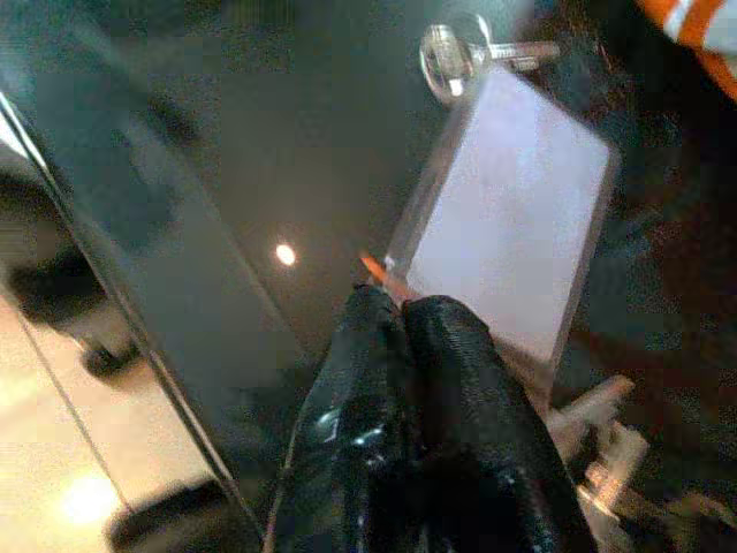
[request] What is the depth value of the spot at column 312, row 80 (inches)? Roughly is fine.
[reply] 6 inches from the camera.
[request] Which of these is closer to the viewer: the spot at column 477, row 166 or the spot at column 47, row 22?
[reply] Should be the spot at column 477, row 166.
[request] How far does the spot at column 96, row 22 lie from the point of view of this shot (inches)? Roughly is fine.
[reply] 6 inches or so.
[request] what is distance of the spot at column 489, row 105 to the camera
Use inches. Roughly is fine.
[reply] Looks like 6 inches.
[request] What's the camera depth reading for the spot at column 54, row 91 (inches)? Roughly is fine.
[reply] About 6 inches from the camera.
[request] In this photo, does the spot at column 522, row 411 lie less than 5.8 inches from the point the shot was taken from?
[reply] yes
